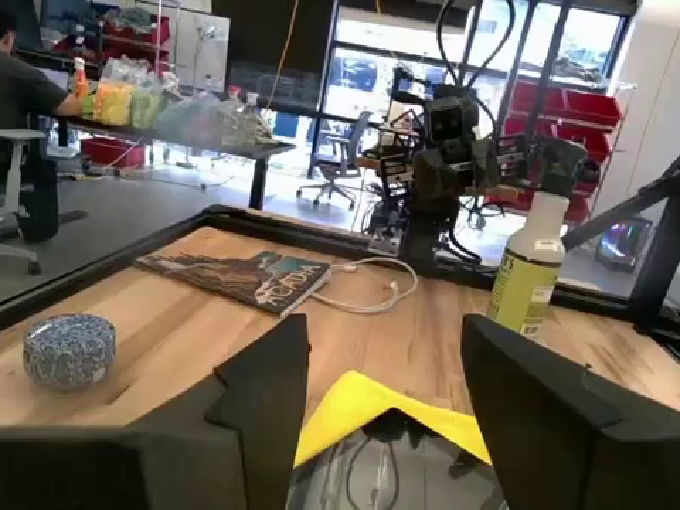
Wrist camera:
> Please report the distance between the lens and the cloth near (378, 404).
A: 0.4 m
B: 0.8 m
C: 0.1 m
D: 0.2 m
A
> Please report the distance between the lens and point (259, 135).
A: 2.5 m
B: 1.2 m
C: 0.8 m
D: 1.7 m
A
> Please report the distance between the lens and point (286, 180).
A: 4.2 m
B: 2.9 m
A
